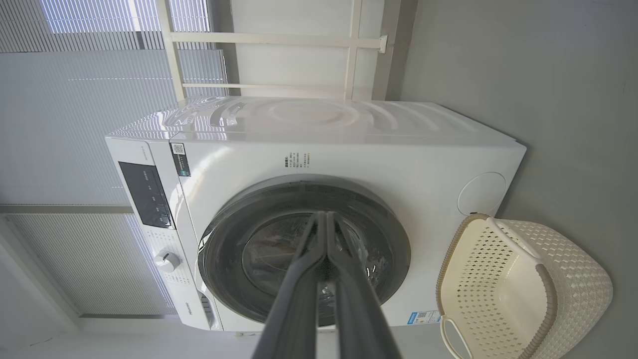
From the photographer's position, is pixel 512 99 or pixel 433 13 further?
pixel 433 13

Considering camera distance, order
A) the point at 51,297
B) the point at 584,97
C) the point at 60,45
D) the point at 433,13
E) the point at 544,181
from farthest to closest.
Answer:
the point at 51,297
the point at 60,45
the point at 433,13
the point at 544,181
the point at 584,97

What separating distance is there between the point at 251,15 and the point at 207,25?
0.180 metres

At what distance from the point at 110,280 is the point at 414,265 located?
200.2 centimetres

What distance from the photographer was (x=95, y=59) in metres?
0.993

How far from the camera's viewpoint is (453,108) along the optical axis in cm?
68.4

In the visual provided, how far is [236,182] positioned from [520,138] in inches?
21.92

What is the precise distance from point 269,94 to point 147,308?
183.0 cm

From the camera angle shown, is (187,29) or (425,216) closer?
(425,216)

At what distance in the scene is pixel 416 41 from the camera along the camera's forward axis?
909mm

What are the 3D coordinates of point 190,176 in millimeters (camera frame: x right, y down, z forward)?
(-229, -3, 439)

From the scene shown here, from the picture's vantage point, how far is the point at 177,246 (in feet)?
1.716

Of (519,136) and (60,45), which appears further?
(60,45)

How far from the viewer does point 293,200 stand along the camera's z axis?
0.418m

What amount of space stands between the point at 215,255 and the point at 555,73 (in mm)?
706

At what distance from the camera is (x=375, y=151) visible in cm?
42.3

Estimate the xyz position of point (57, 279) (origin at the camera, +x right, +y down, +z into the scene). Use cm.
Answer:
(-181.1, 70.6, 159.9)

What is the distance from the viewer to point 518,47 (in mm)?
478

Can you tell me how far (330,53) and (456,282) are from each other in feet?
3.033

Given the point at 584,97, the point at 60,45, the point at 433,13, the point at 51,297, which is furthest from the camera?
the point at 51,297

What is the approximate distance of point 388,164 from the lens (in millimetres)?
436

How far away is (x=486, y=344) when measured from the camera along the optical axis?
44.9 cm

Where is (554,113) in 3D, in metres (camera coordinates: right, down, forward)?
(0.409, -0.113, 0.407)
